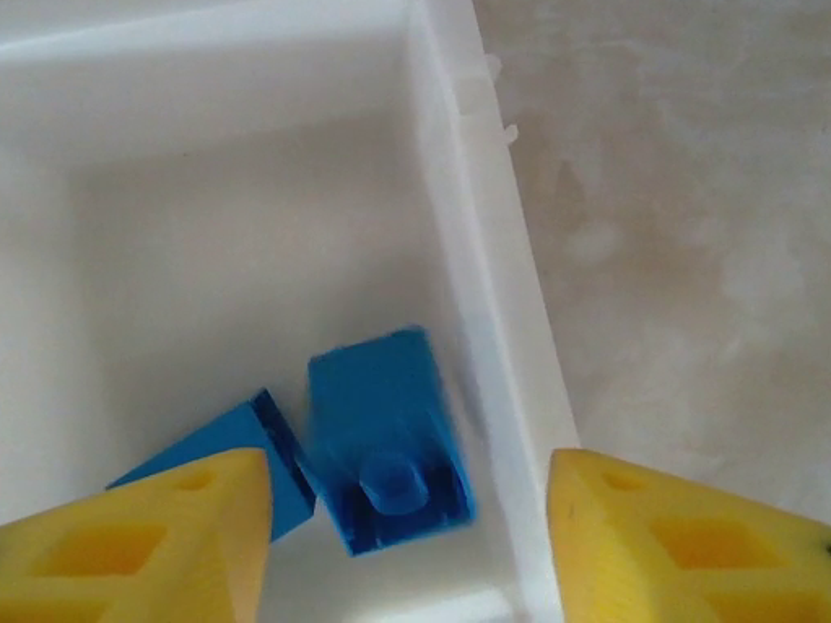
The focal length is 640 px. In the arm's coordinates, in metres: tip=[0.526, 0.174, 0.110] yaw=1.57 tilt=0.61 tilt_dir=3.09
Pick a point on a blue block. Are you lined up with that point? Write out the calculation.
Blue block: pixel (384, 459)
Where the gripper would land if lowered vertically: (400, 435)
Gap right in the image ≈ -0.003 m
Gap up in the image ≈ -0.005 m
Image right, in the arm's axes = (cos(yaw), sin(yaw)) = (cos(1.57), sin(1.57)) = (0.001, 1.000)
Image up, in the arm's axes = (-sin(yaw), cos(yaw)) = (-1.000, 0.001)
Move = gap right × image right + gap up × image up = -0.003 × (0.001, 1.000) + (-0.005) × (-1.000, 0.001) = (0.005, -0.003) m
Target = tip + move = (0.526, 0.174) + (0.005, -0.003) = (0.531, 0.171) m
Length of the move = √(0.005² + (-0.003)²) = 0.006 m
Lined up (within 0.02 m)? 0.006 < 0.02, so yes
